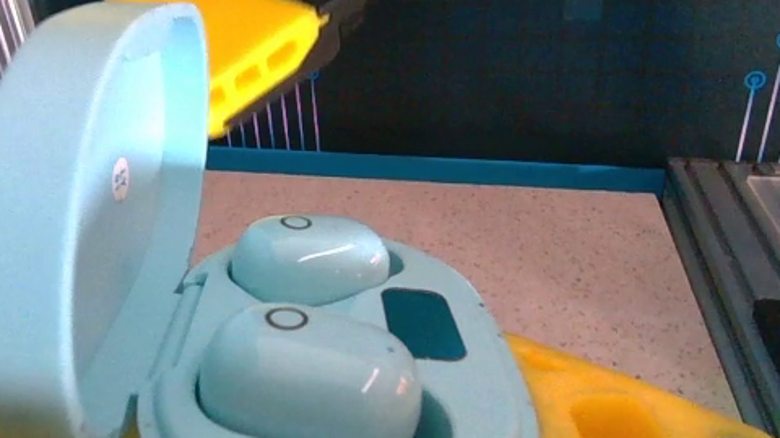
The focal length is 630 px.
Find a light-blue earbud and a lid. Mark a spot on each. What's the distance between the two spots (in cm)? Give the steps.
Light-blue earbud: pixel (317, 380), depth ~ 5.5 cm
Lid: pixel (36, 347), depth ~ 4.5 cm
Offset across the image ~ 2.1 cm
Depth offset = 5.5 - 4.5 = 1.0 cm
Total distance = sqrt(offset across the image**2 + depth offset**2) = sqrt(2.1**2 + 1.0**2) = 2.3 cm
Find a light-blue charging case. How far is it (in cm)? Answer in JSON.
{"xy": [86, 323], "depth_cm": 6.4}
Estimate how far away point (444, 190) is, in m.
0.614
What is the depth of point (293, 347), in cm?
5.8
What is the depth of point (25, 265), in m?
0.044
